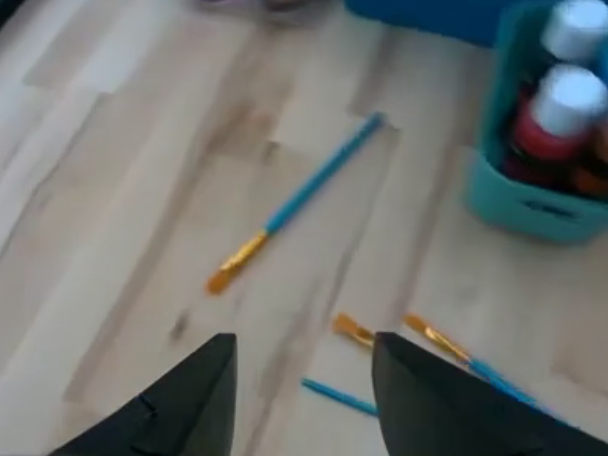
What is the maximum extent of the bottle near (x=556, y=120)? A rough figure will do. About 65 millimeters.
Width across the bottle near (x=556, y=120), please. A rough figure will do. About 37 millimeters, judging by the image.
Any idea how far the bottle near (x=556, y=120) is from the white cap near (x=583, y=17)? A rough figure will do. Roughly 64 millimeters.
